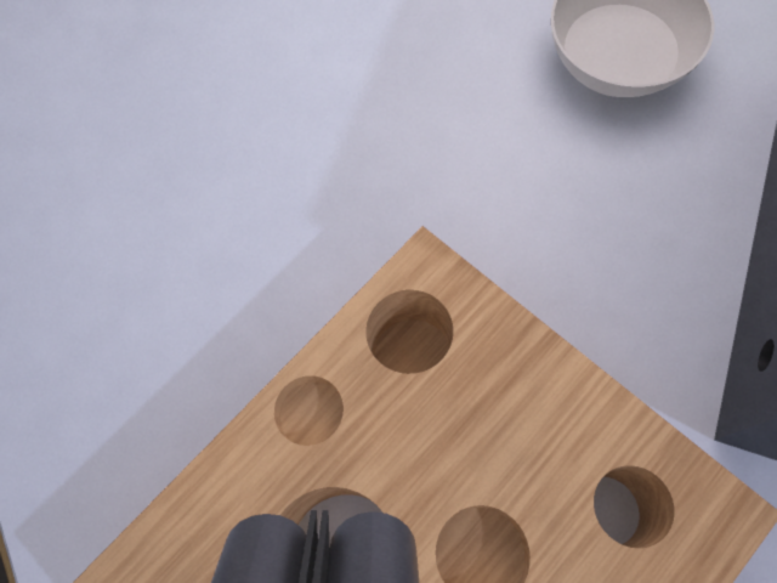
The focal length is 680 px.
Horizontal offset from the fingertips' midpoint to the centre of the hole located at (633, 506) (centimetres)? 9.3 centimeters
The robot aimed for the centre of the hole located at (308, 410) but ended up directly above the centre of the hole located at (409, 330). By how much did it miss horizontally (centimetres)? 5.1 centimeters
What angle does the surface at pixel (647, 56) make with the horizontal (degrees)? 0 deg
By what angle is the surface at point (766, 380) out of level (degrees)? 90 deg
